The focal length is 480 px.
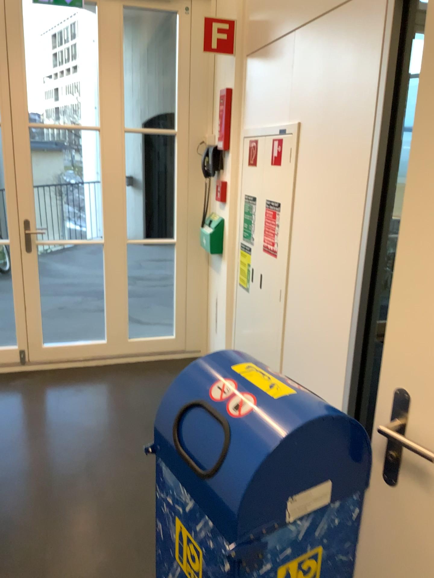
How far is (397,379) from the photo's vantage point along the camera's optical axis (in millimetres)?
1018

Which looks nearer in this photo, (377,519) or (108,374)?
(377,519)

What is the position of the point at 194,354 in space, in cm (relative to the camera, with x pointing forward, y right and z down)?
(382, -17, 57)

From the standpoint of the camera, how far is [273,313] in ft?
8.53

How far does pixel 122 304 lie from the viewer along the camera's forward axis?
11.9ft

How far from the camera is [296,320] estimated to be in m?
2.34

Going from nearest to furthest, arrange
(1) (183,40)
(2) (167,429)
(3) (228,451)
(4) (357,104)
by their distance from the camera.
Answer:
(3) (228,451)
(2) (167,429)
(4) (357,104)
(1) (183,40)

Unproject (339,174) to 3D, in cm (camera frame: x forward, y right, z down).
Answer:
(189, 48, -42)

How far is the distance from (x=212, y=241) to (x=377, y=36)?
196 centimetres

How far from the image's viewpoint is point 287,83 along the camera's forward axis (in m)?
2.31

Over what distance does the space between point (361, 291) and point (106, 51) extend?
96.9 inches

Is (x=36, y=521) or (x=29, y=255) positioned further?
(x=29, y=255)

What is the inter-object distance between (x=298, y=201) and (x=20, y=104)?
2.11 metres

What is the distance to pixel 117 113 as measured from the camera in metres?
3.31

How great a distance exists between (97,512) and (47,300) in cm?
314

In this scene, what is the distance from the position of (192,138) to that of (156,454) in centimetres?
270

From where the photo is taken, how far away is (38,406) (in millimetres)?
3035

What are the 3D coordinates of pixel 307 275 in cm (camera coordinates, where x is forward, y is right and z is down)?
(221, 42, -3)

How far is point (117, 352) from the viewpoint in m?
3.70

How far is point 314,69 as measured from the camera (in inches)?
80.6

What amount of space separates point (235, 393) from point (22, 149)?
2801 mm

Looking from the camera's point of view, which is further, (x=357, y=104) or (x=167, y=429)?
(x=357, y=104)

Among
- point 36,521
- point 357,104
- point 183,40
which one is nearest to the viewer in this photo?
point 357,104
